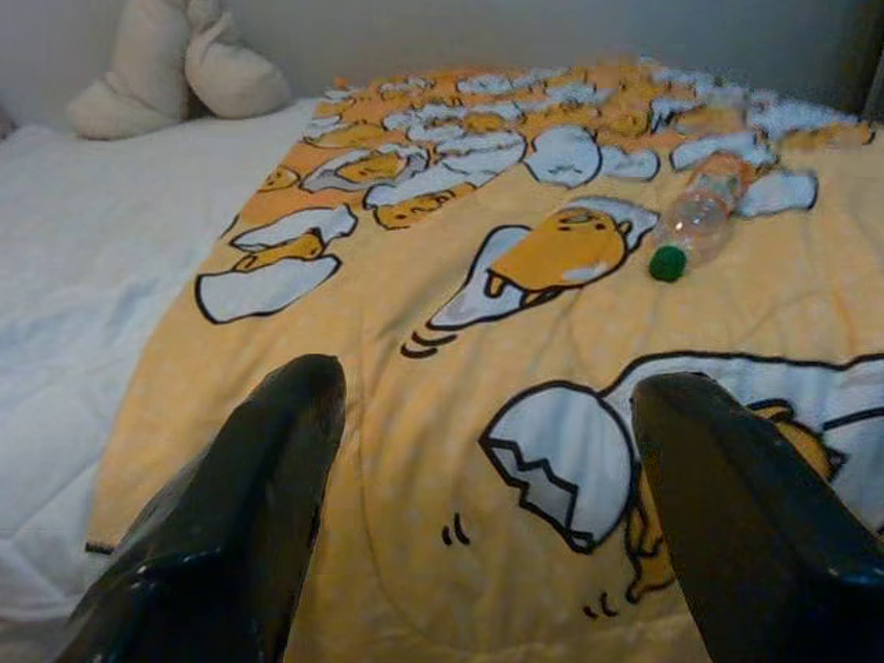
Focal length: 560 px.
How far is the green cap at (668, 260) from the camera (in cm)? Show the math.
Physical size ≈ 3.0 cm
Endpoints: (662, 279), (673, 247)
Apparent size = √((673 - 662)² + (279 - 247)²) = 34 px
Depth = focal length × physical size / apparent size = 560 × 3.0 / 34 = 49.4 cm
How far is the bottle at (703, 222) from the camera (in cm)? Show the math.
Physical size ≈ 6.3 cm
Endpoints: (674, 202), (728, 240)
Apparent size = √((728 - 674)² + (240 - 202)²) = 66 px
Depth = focal length × physical size / apparent size = 560 × 6.3 / 66 = 53.5 cm
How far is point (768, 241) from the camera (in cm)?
50.2
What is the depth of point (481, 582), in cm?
37.9
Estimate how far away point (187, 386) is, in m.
0.43
